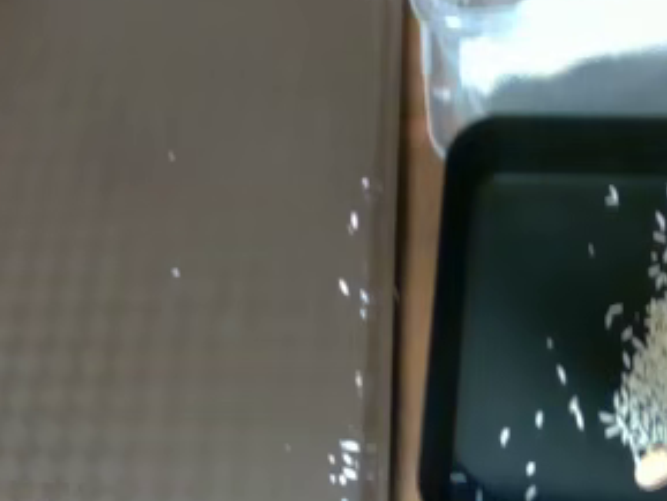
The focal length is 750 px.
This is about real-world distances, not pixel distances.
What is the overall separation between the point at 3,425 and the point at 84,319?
6.2cm

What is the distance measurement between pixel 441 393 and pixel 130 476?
14.9 centimetres

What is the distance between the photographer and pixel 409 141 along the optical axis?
1.273 feet

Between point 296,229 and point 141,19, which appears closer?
point 296,229

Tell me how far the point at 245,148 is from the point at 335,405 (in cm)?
14.7

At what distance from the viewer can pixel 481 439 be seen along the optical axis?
0.321 meters

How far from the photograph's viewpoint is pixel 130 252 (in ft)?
1.299

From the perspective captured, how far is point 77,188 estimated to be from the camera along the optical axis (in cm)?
41.9

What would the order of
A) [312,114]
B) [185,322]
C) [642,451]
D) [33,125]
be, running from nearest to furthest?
[642,451] → [185,322] → [312,114] → [33,125]

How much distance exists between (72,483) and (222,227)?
141mm

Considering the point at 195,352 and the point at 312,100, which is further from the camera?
the point at 312,100

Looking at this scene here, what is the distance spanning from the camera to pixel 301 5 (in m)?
0.436

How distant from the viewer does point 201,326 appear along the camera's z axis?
0.371 m

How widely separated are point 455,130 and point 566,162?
0.057 meters

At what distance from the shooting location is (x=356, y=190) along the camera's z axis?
38.1cm

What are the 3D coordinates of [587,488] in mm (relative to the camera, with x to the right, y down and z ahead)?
(108, 101, 302)

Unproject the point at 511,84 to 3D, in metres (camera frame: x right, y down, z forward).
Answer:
(0.077, -0.071, 0.321)

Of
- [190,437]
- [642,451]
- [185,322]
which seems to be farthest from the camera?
[185,322]

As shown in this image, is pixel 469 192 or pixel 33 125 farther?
pixel 33 125

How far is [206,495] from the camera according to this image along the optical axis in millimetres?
338

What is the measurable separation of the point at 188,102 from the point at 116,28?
0.073 m

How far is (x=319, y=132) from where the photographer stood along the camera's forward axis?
15.73 inches

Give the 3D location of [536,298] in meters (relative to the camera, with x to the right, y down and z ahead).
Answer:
(0.095, 0.022, 0.339)
